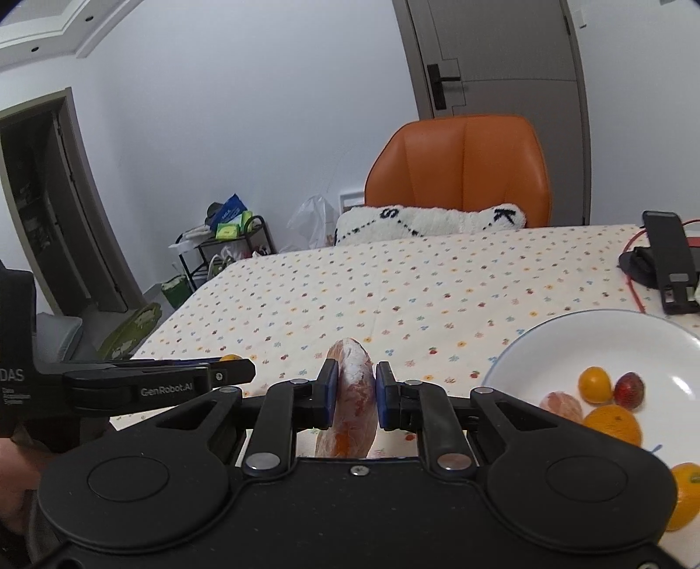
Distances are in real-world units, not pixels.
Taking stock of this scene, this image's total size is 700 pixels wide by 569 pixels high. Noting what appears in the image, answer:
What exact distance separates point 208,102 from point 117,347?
5.839 ft

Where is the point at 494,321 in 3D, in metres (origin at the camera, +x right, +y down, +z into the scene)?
(0.123, 0.028, 0.283)

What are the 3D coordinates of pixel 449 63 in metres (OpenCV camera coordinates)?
(0.418, -1.064, 1.229)

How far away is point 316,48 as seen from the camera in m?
1.317

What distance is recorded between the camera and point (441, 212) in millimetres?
701

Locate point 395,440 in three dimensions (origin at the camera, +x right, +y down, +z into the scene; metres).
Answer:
(0.024, 0.101, 0.204)

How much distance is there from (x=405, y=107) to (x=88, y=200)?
2405 millimetres

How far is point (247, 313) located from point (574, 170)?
1.684 metres

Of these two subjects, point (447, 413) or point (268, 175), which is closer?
point (447, 413)

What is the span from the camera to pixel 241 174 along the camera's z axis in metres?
1.785

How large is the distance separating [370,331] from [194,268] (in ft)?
7.015

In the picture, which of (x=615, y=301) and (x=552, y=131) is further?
(x=552, y=131)

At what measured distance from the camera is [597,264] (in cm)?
31.4

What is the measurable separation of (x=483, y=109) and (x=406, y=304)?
1.417 meters

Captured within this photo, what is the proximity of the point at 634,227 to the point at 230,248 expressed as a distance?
1873 millimetres

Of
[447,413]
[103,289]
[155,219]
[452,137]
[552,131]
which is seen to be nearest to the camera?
[447,413]

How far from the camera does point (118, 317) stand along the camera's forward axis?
2.293 meters

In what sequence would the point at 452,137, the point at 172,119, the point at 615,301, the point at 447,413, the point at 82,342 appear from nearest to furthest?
the point at 447,413
the point at 615,301
the point at 452,137
the point at 82,342
the point at 172,119

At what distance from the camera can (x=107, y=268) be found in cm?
217.5

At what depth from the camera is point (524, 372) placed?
0.193 metres

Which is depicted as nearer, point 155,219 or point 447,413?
point 447,413

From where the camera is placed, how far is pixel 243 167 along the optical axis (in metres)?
1.757

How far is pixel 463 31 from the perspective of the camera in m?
1.119
